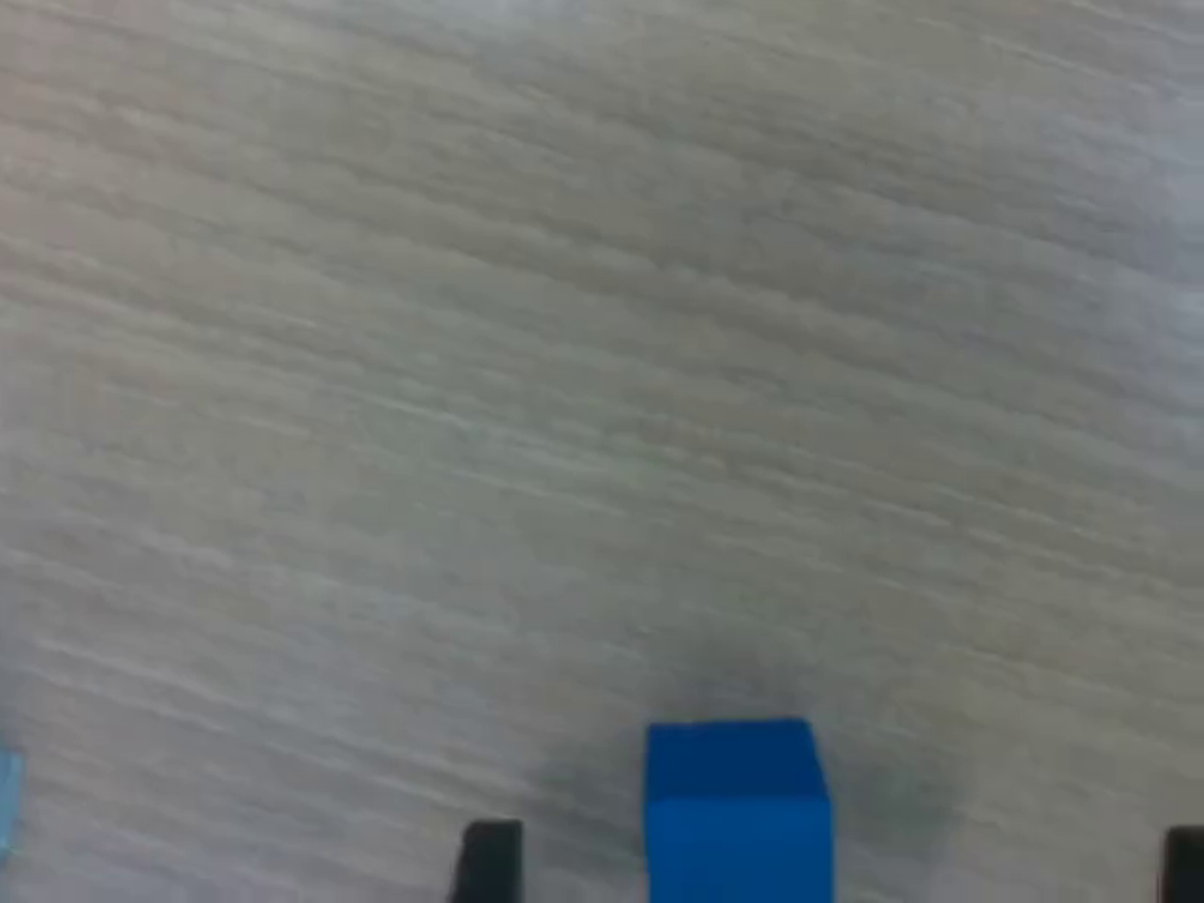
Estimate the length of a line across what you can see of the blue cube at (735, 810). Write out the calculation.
True span ≈ 2.5 cm
Endpoints: (646, 810), (830, 810)
Span in the image = 830 - 646 = 184 px
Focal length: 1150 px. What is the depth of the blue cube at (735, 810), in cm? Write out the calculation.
Distance = focal length · true span / span in the image = 1150 · 2.5 / 184 = 15.6 cm
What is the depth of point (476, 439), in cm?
17.2
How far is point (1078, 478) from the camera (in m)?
0.170
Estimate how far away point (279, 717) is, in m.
0.182
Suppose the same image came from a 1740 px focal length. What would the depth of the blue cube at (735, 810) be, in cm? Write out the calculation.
Distance = focal length · true span / span in the image = 1740 · 2.5 / 184 = 23.6 cm
